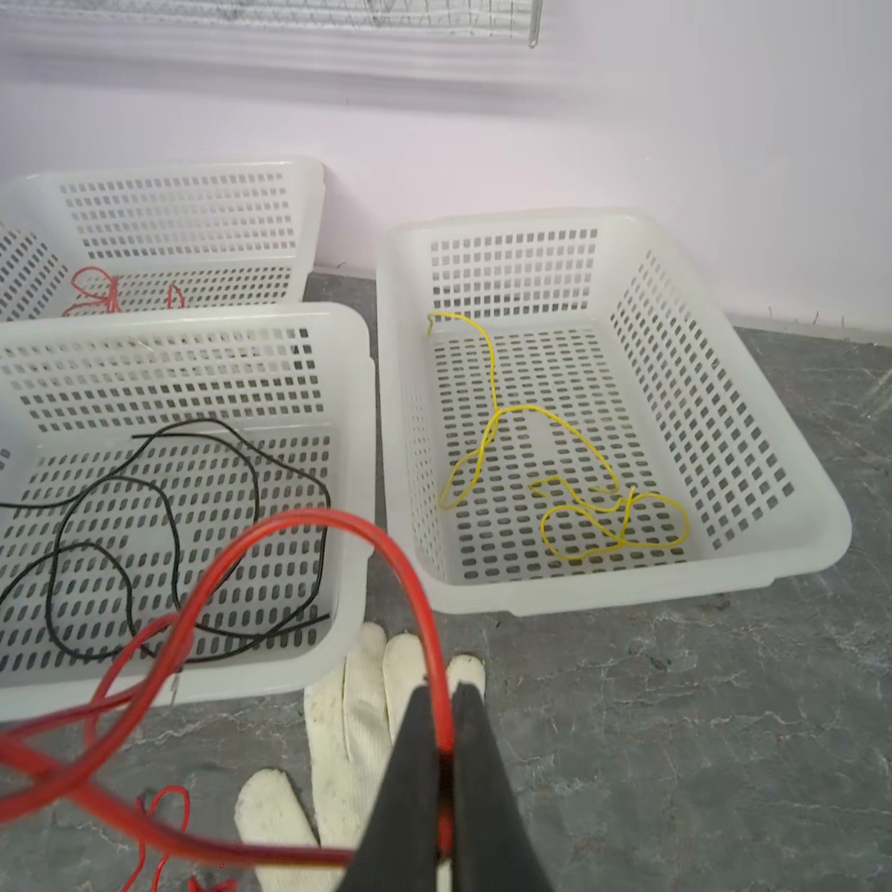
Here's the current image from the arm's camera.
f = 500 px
Is the white basket at pixel x=618, y=348 small enough across to fit a 10 cm opening? Return a boolean.
false
At what distance from the camera does the white glove appear? A rough figure will do.
31 cm
What's the camera depth reading for the white basket at pixel x=618, y=348? A rough figure will do.
50 cm
Work out how far the white basket at pixel x=618, y=348 is from the white glove at pixel x=355, y=701. A rough figure will do.
38 cm
